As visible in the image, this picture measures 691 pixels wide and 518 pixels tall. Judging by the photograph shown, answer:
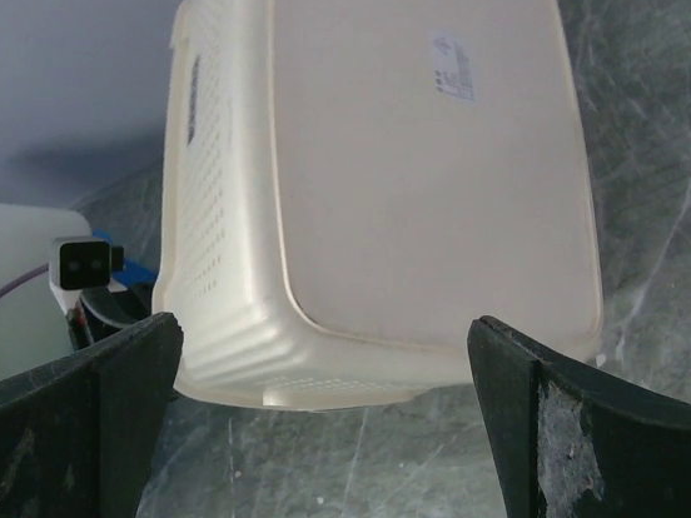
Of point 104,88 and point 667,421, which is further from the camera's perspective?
point 104,88

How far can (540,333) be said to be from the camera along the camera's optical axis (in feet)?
0.813

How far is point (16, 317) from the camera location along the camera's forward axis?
482 millimetres

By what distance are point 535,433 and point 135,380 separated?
0.090 meters

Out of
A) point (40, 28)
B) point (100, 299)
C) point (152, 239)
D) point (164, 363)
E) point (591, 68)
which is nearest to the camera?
point (164, 363)

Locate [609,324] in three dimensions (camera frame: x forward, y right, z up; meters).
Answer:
(0.407, 0.219, -0.055)

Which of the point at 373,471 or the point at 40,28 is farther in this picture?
the point at 40,28

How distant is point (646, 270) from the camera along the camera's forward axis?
40.4 cm

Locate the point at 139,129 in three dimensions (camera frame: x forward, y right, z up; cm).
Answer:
(70.9, -29.8, 18.7)

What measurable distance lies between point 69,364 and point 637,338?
419mm

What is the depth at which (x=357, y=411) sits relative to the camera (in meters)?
0.498

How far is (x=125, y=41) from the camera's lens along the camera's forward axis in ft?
1.834

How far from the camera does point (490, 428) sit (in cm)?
13.2

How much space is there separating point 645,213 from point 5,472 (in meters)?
0.465

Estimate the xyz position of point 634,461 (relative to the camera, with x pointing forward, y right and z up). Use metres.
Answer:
(0.070, 0.042, -0.029)

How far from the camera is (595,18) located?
480 millimetres

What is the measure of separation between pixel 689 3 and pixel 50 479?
1.881ft

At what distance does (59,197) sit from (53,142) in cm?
17.4

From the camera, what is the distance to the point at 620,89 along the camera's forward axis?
45.1 centimetres

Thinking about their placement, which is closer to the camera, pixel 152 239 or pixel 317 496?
pixel 317 496

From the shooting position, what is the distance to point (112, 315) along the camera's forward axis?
14.60 inches

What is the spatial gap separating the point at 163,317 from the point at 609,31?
0.507 metres

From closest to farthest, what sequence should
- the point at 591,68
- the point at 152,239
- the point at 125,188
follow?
1. the point at 591,68
2. the point at 152,239
3. the point at 125,188
